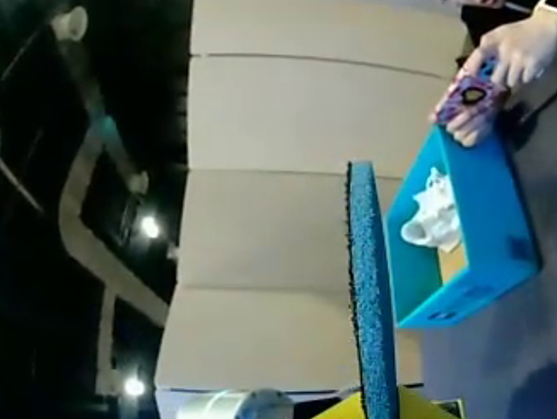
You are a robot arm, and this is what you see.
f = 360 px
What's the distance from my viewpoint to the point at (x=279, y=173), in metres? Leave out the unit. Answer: 2.547
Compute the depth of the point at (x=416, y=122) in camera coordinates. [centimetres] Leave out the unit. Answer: 232.5
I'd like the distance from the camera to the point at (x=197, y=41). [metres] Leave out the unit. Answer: 2.170
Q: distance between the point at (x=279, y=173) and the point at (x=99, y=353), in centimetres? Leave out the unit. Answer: 437.2
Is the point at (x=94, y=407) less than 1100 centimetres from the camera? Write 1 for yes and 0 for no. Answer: 1
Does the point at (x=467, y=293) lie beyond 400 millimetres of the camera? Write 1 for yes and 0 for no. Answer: 1
